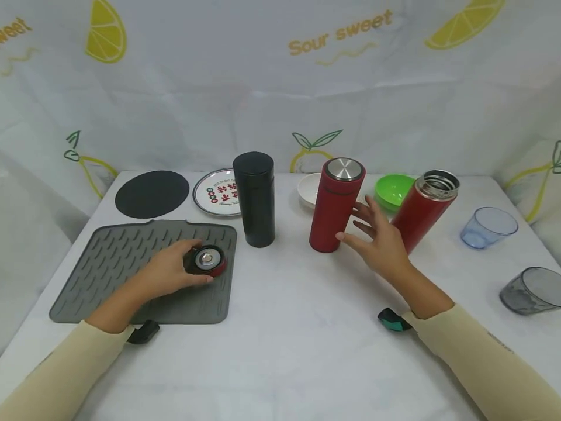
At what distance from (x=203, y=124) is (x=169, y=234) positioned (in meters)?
0.290

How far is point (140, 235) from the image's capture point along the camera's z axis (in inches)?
23.16

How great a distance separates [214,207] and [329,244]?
28.7 cm

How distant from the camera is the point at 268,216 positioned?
0.514m

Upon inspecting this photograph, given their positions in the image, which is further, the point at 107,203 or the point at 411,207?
the point at 107,203

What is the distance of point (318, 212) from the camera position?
1.626 feet

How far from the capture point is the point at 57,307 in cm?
47.7

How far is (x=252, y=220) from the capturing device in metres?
0.514

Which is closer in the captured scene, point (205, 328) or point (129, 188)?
point (205, 328)

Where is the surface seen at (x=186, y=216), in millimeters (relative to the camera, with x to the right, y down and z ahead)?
(-219, 15, 626)

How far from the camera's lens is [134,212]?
90.7 centimetres

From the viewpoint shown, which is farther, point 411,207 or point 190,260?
point 190,260

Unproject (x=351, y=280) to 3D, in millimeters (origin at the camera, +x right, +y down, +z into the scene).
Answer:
(135, 147, 524)

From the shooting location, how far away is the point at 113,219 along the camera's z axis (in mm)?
616

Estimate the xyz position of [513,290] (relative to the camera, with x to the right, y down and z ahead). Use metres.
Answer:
(0.391, 0.149, 0.475)

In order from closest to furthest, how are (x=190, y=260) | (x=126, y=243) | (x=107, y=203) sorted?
1. (x=190, y=260)
2. (x=126, y=243)
3. (x=107, y=203)

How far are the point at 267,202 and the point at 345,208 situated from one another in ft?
0.444

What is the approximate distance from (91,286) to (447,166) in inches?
34.30

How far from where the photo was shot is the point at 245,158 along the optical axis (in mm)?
421

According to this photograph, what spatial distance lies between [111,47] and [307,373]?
2.244 feet

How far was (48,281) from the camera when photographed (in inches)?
20.35

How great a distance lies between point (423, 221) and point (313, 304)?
0.247 meters

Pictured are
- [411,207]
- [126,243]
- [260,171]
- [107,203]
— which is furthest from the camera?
[107,203]
